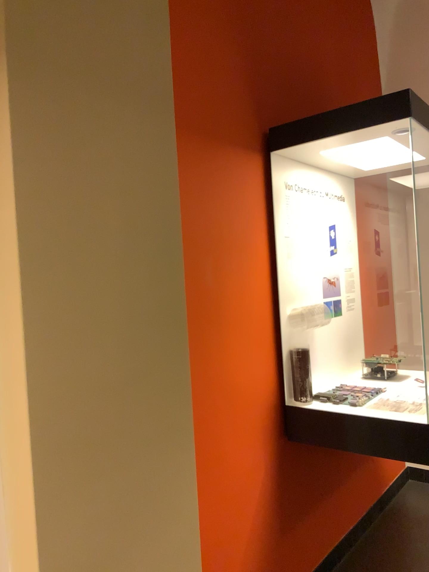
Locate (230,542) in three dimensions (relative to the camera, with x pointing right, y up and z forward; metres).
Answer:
(0.06, -0.96, 1.74)

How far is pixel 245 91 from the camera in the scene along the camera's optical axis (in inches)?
78.1

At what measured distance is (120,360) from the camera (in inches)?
48.8

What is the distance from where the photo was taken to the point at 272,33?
7.11 ft

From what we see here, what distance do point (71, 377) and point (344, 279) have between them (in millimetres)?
1815

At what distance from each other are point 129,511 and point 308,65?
86.4 inches

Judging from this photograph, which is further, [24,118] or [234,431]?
[234,431]

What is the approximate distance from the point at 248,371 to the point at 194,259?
0.52 m

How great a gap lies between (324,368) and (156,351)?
1.26 metres

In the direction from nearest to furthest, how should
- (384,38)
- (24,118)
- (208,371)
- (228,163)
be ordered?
(24,118)
(208,371)
(228,163)
(384,38)

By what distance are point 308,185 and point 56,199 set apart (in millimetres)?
1501

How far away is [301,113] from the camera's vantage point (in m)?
2.38

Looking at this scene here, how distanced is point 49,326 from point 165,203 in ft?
1.66

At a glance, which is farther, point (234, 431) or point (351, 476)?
point (351, 476)

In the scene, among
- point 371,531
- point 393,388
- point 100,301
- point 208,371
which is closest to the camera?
point 100,301

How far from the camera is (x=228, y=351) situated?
1800 mm

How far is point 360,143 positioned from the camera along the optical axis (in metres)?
2.00

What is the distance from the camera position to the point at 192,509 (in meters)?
1.43

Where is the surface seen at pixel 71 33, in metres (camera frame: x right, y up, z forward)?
(-0.34, 0.60, 1.16)

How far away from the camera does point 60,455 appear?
1086mm

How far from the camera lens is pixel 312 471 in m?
2.27

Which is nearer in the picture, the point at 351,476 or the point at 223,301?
the point at 223,301

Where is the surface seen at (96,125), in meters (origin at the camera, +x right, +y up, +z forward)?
(-0.30, 0.39, 1.21)
